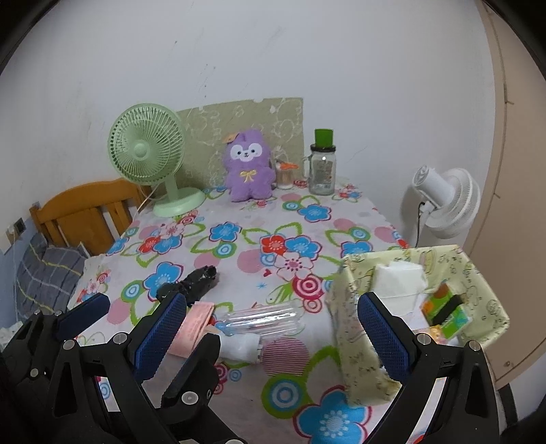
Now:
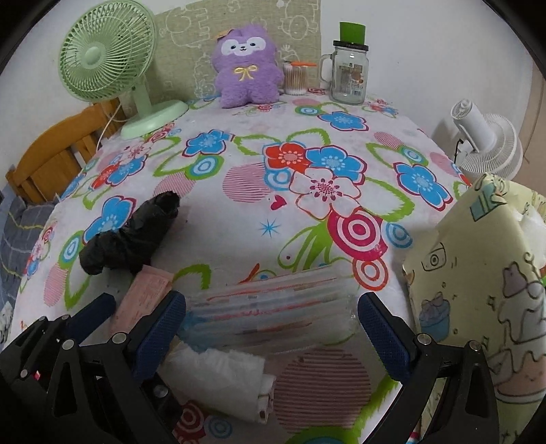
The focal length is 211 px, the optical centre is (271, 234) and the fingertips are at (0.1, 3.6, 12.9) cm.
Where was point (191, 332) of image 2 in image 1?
[225, 328]
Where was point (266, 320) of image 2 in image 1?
[259, 323]
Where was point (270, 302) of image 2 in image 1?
[261, 316]
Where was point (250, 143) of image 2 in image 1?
[251, 235]
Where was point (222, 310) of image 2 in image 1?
[240, 319]
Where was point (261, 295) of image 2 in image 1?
[257, 313]
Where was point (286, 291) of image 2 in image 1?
[269, 311]
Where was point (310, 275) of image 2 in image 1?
[281, 306]
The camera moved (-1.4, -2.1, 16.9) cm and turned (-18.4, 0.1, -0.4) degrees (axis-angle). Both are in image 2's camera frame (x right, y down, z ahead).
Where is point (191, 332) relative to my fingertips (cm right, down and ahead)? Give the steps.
Same point in image 1: (225, 328)
Lens distortion: too large to triangulate
Depth by eye ≈ 11.0 cm
Right of the camera ≈ -4.8 cm
Down from the camera ≈ 5.9 cm
Offset = (right, down, depth) - fingertips = (-4.8, 5.9, 11.0) - (0.1, 3.6, 12.9) = (-4.9, 2.3, -1.9) cm
Between the fingers? maybe
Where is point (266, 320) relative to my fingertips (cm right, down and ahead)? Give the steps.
Same point in image 1: (259, 323)
Lens distortion: too large to triangulate
Depth by eye ≈ 11.3 cm
Right of the camera ≈ -0.3 cm
Down from the camera ≈ 4.9 cm
Offset = (right, down, depth) - fingertips = (-0.3, 4.9, 11.3) - (0.1, 3.6, 12.9) = (-0.4, 1.3, -1.6) cm
Between the fingers? yes
